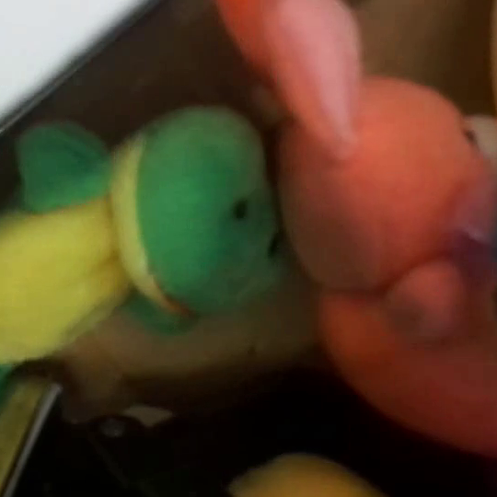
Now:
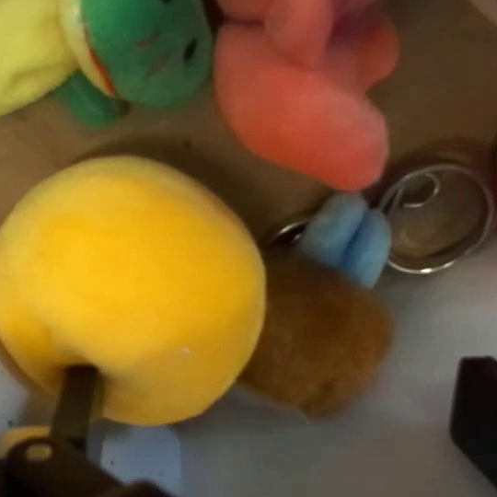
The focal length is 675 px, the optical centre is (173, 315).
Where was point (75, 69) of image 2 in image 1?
[133, 286]
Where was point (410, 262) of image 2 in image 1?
out of view
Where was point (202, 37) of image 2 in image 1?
[289, 249]
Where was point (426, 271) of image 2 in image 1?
out of view
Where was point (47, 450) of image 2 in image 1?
on the gripper
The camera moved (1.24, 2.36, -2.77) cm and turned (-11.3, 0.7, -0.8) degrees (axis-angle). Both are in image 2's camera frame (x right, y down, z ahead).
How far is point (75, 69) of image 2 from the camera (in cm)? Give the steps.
Match in image 1: (133, 286)
Lens distortion: small
With the camera's turn undone = (133, 286) rotated by (11.3, -0.7, 0.8) degrees = (125, 149)
Disparity in y = 149 - 69 = 80 px
Pixels from centre = 149 - 315 = -166 px
Depth = (focal length × move down - pixels from centre × move ahead) / disparity = (675 × 2.36 - (-166) × (-2.77)) / 80 = (1593 - 459.82) / 80 = 1133.18 / 80 = 14.2 cm
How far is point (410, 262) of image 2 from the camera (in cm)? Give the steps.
Match in image 1: out of view, so can't triangulate
Estimated depth ≈ 19.8 cm
